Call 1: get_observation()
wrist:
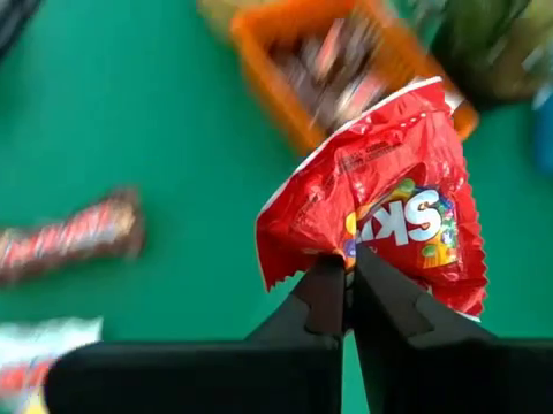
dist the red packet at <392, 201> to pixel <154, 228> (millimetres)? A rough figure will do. 196 millimeters
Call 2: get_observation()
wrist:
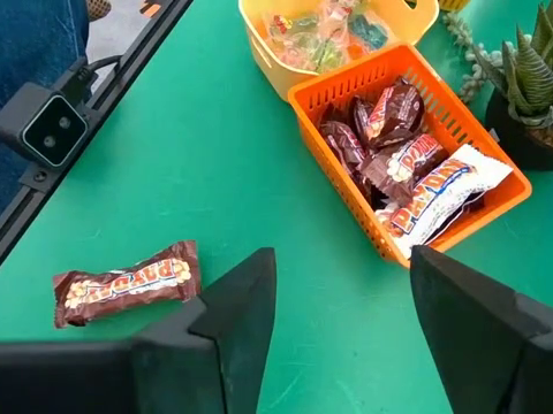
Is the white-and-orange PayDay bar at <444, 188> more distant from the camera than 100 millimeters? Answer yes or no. yes
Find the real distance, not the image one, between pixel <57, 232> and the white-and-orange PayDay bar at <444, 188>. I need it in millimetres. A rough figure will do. 283 millimeters
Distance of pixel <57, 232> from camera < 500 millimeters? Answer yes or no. yes
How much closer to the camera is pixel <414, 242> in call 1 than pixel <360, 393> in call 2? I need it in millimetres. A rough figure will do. 148 millimeters
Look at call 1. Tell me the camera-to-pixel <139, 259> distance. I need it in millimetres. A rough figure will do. 253 millimeters
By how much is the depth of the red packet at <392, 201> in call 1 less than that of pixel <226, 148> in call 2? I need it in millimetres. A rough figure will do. 217 millimeters
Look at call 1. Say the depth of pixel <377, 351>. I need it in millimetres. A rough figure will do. 74 millimeters
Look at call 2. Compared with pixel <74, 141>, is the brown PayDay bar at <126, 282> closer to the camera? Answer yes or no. yes
